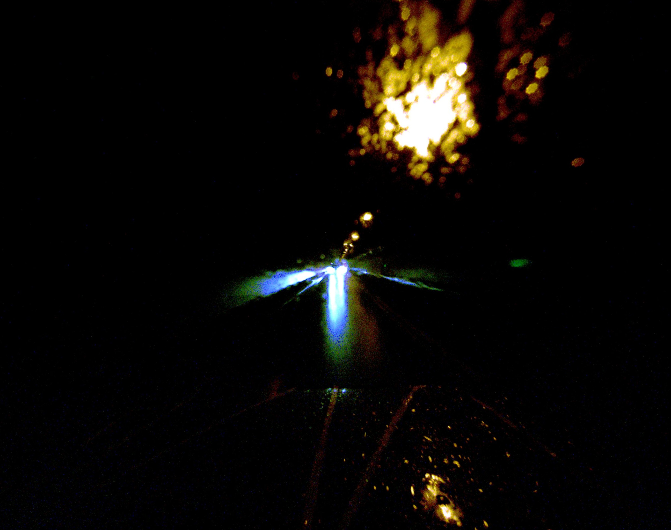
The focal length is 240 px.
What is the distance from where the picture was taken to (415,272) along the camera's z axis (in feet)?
67.7

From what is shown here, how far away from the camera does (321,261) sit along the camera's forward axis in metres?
49.1

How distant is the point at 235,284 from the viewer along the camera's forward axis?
8030mm

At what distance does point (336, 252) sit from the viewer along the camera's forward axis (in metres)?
66.3

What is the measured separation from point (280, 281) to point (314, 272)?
1927 centimetres

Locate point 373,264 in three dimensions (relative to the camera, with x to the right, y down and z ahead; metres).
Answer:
(7.10, -0.61, 45.04)

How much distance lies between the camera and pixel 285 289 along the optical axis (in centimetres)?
1468

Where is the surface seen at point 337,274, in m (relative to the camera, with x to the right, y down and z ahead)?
(0.07, 1.11, 40.01)

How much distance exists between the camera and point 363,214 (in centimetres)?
1523

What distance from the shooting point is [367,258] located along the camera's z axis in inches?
2168

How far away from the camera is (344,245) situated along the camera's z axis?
38.8 m

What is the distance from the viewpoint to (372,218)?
656 inches

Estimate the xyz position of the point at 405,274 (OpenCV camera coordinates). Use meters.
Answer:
(6.97, 0.65, 24.02)

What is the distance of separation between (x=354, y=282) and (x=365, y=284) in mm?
2601
